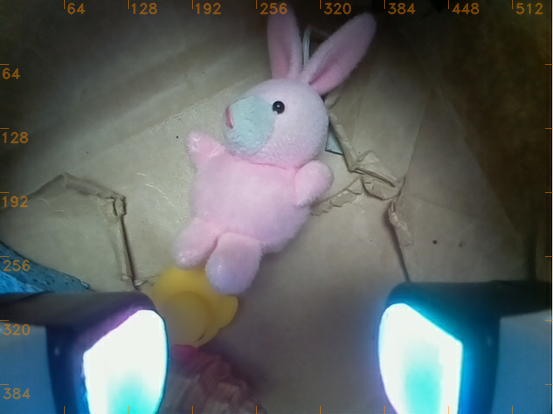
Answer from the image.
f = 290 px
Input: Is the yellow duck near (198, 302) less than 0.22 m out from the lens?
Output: yes
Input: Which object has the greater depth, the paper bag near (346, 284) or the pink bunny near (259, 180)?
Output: the paper bag
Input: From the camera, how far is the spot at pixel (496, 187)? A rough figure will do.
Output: 0.12 m
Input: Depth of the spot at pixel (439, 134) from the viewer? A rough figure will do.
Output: 0.12 m
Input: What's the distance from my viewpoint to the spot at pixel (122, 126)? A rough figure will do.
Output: 0.12 m
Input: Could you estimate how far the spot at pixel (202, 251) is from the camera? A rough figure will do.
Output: 0.09 m
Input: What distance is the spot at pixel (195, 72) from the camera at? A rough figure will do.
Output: 0.12 m
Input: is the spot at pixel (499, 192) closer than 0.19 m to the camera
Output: yes
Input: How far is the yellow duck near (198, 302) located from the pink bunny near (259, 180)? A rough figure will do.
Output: 0.05 m
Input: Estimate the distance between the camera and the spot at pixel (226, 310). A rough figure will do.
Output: 0.11 m
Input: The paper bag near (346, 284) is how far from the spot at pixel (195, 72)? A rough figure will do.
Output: 0.11 m
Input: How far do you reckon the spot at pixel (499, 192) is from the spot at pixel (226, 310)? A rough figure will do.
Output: 0.13 m
